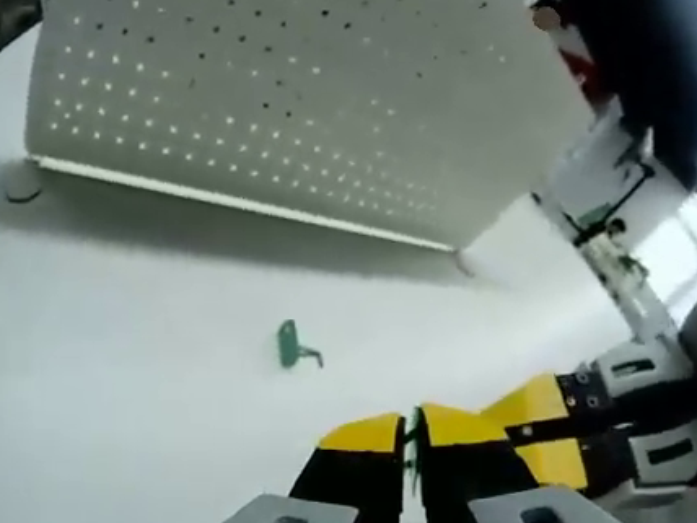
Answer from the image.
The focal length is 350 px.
| the surface at (554, 232) distance from viewpoint | 158.7 cm |
| depth of the surface at (230, 349) | 27.1 cm |
| est. distance the surface at (614, 153) to the surface at (230, 349) | 546.3 cm |
| which farther the surface at (614, 153) vs the surface at (308, 184) | the surface at (614, 153) |
| est. distance the surface at (305, 232) to the surface at (414, 57) | 24.2 cm |
| the surface at (305, 232) camera distance | 43.1 cm |
| camera depth of the surface at (502, 12) | 27.0 cm |
